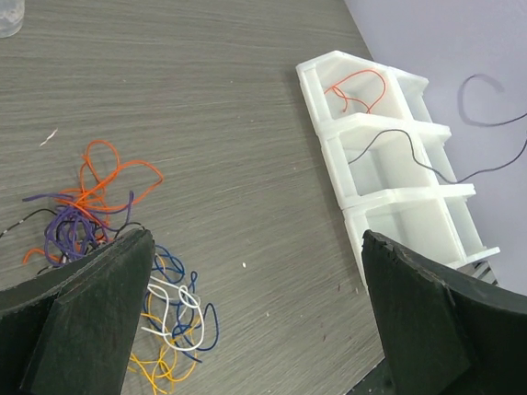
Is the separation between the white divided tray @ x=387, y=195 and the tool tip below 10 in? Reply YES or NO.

NO

